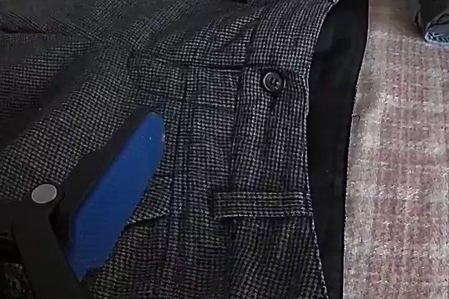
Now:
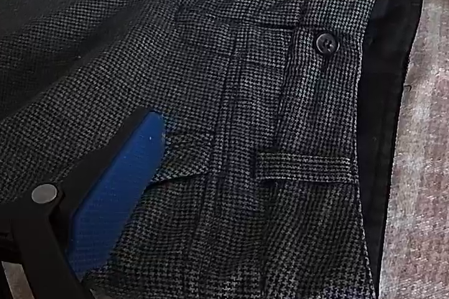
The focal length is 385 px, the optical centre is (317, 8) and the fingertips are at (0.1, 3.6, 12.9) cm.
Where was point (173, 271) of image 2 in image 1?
out of view
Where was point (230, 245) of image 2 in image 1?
[196, 282]
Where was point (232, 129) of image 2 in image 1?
[189, 171]
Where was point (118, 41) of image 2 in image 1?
[75, 91]
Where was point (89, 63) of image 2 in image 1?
[49, 114]
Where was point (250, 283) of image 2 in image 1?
out of view
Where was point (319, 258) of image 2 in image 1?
[280, 290]
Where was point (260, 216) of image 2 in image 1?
[222, 253]
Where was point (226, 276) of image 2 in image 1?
out of view
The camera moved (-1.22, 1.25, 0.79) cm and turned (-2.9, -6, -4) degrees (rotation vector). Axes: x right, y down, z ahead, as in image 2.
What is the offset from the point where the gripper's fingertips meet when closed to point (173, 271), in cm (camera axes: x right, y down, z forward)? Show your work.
In image 1: out of view, so can't triangulate
Estimated depth ≈ 13.4 cm
Right of the camera ≈ -6.5 cm
Down from the camera ≈ 11.8 cm
Offset = (right, down, depth) − fingertips = (-6.5, 11.8, 13.4) − (0.1, 3.6, 12.9) = (-6.6, 8.2, 0.5) cm
Between the fingers? no
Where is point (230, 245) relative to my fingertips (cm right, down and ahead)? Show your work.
In image 1: (196, 282)
Lens distortion: too large to triangulate
Estimated depth ≈ 15.8 cm
Right of the camera ≈ -4.3 cm
Down from the camera ≈ 11.6 cm
Offset = (right, down, depth) − fingertips = (-4.3, 11.6, 15.8) − (0.1, 3.6, 12.9) = (-4.4, 8.0, 2.9) cm
Between the fingers? no
